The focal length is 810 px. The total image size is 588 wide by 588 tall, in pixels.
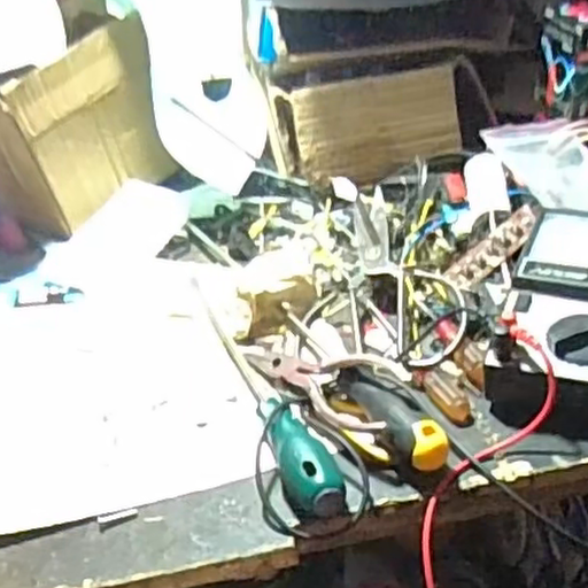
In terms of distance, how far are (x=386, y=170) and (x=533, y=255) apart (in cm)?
21.5

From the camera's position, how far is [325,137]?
697 mm

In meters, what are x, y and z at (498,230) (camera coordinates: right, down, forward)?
(0.154, -0.047, 0.609)

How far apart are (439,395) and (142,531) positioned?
0.626ft

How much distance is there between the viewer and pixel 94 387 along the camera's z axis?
0.559 meters

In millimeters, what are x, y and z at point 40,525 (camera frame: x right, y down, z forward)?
(-144, 132, 456)

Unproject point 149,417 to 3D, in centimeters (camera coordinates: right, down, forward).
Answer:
(-9.3, 8.0, 52.3)

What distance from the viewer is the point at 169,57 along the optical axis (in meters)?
0.925

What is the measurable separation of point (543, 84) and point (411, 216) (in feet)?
0.539

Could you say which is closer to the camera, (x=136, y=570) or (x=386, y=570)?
(x=136, y=570)

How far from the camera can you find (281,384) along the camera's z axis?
20.76 inches

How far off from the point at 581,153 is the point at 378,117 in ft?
0.555

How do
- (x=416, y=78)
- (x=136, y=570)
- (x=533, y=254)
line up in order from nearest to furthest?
1. (x=136, y=570)
2. (x=533, y=254)
3. (x=416, y=78)

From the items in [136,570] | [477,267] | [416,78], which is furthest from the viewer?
[416,78]

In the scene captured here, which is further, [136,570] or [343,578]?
[343,578]

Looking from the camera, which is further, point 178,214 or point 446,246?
point 178,214

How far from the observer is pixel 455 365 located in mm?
512

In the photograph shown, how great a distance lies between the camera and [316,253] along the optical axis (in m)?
0.653

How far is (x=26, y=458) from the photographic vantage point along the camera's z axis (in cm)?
50.7

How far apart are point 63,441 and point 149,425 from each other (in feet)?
0.181

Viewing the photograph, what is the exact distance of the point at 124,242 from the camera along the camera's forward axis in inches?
27.41

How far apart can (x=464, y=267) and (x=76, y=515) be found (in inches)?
12.69

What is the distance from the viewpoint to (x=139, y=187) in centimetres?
74.0
